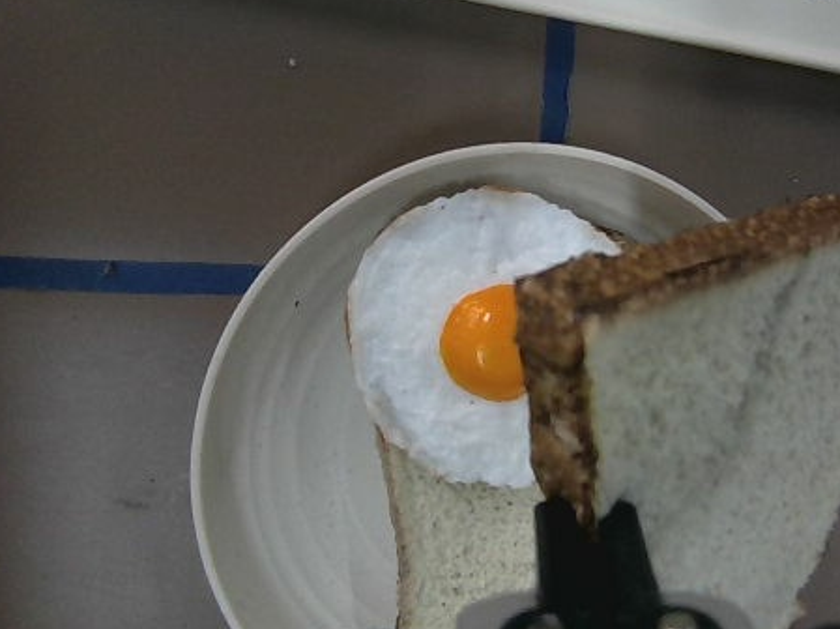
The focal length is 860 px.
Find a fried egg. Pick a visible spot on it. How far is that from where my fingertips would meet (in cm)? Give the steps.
Where the fingertips would meet: pixel (586, 563), depth ≈ 16.0 cm
Fried egg: pixel (431, 300), depth ≈ 25.7 cm
Ahead = object depth - fingertip depth = 25.7 - 16.0 = 9.7 cm
Right of the fingertips ≈ -3.9 cm
Down from the fingertips ≈ -4.1 cm
Total distance = √(ahead² + right² + down²) = √(9.7² + (-3.9)² + (-4.1)²) = 11.2 cm
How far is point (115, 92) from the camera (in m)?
0.27
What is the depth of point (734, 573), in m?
0.18
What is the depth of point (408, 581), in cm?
26.9
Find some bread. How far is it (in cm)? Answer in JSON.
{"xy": [700, 365], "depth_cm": 15.8}
